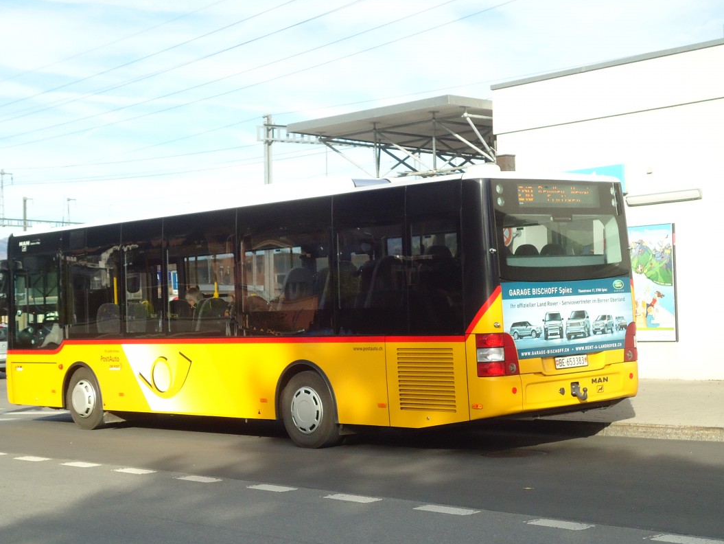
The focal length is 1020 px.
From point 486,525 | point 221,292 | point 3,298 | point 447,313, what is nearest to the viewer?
point 486,525

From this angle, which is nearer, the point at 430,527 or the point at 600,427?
the point at 430,527

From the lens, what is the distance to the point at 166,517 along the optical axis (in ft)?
26.2

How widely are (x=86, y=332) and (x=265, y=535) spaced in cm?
866

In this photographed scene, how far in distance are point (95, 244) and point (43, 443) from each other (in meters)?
3.07

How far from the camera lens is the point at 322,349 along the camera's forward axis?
38.4 feet

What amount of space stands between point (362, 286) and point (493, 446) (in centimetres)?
241

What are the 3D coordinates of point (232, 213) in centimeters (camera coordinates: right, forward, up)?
(-165, 1297, 74)

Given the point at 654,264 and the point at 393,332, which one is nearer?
the point at 393,332

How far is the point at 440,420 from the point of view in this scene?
1058cm

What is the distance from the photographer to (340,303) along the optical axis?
11580mm

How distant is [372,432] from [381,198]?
351 cm

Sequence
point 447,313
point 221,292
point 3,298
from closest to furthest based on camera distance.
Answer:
point 447,313 < point 221,292 < point 3,298

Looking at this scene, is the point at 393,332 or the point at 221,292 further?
the point at 221,292

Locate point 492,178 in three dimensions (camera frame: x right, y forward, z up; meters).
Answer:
(1.34, 10.54, 0.97)

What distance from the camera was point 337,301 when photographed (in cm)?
1160

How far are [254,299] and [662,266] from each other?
8.27 metres

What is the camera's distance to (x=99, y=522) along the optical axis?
7856mm

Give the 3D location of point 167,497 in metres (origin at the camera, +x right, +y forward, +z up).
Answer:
(-1.71, 8.92, -1.97)

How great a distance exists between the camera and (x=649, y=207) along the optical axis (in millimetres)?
17931

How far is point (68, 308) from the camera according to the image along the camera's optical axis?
15.4 meters

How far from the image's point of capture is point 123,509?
8.40 m

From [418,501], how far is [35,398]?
945 centimetres
